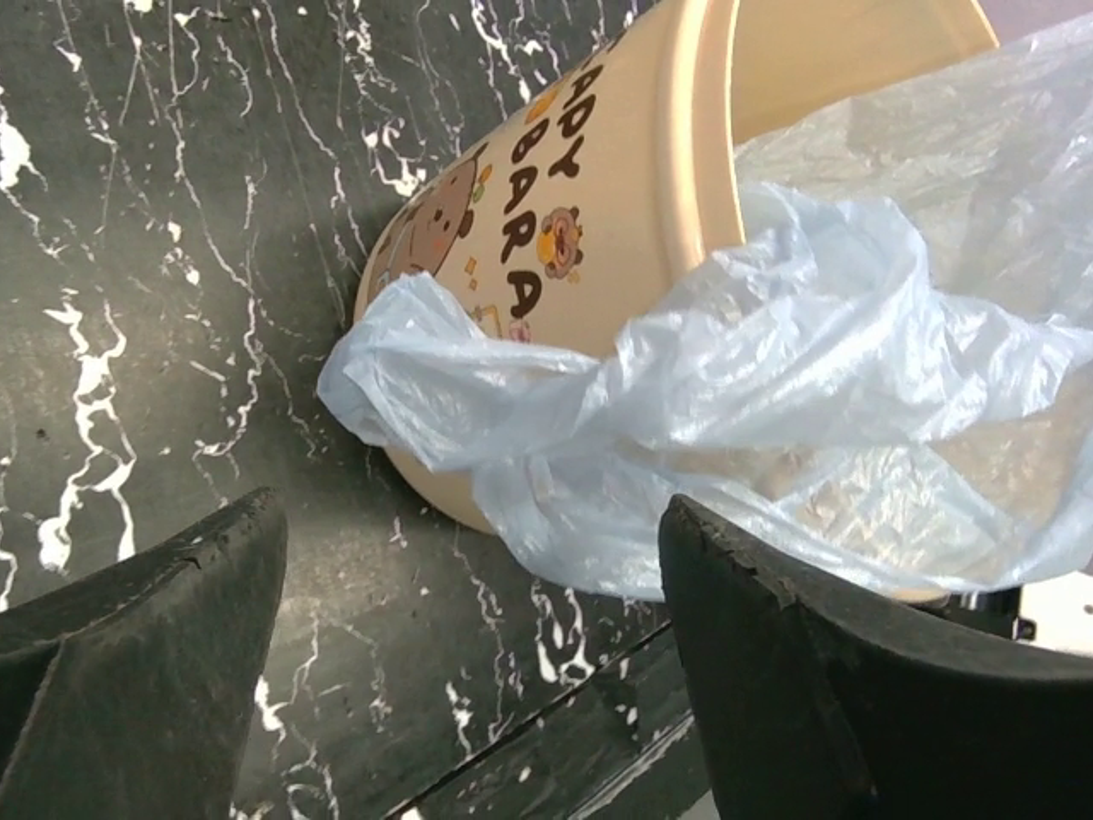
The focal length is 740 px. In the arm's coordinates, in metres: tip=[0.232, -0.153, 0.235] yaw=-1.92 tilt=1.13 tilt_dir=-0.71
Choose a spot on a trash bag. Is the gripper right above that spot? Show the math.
Trash bag: pixel (1040, 255)
Where the gripper would land: (174, 511)
Gap right in the image: about 0.202 m
Gap up in the image: about 0.084 m
Image right, in the arm's axes = (cos(yaw), sin(yaw)) = (cos(-1.92), sin(-1.92)) = (-0.342, -0.940)
Image up, in the arm's axes = (-sin(yaw), cos(yaw)) = (0.940, -0.342)
Move = gap right * image right + gap up * image up = 0.202 * (-0.342, -0.940) + 0.084 * (0.940, -0.342) = (0.010, -0.219) m
Goal = tip + move = (0.232, -0.153) + (0.010, -0.219) = (0.242, -0.372) m
Distance to move = sqrt(0.010^2 + (-0.219)^2) = 0.219 m
Lined up (within 0.02 m)? 0.219 >= 0.02, so no
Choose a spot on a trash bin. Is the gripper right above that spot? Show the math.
Trash bin: pixel (578, 209)
Where the gripper would land: (174, 511)
Gap right in the image: about 0.062 m
Gap up in the image: about 0.090 m
Image right, in the arm's axes = (cos(yaw), sin(yaw)) = (cos(-1.92), sin(-1.92)) = (-0.342, -0.940)
Image up, in the arm's axes = (-sin(yaw), cos(yaw)) = (0.940, -0.342)
Move = gap right * image right + gap up * image up = 0.062 * (-0.342, -0.940) + 0.090 * (0.940, -0.342) = (0.063, -0.089) m
Goal = tip + move = (0.232, -0.153) + (0.063, -0.089) = (0.295, -0.242) m
Distance to move = sqrt(0.063^2 + (-0.089)^2) = 0.109 m
Lined up (within 0.02 m)? 0.109 >= 0.02, so no
